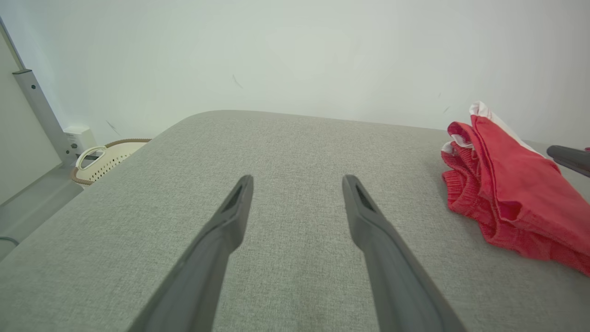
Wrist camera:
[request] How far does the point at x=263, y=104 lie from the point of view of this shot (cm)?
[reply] About 59.7 centimeters.
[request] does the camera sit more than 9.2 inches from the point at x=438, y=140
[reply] Yes.
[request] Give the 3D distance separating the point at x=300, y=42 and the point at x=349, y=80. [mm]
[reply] About 143 millimeters.
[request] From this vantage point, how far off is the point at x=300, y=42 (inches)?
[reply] About 20.1 inches.
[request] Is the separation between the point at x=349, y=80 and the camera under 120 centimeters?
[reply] Yes.
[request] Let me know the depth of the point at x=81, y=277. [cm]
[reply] About 16.6 centimeters.
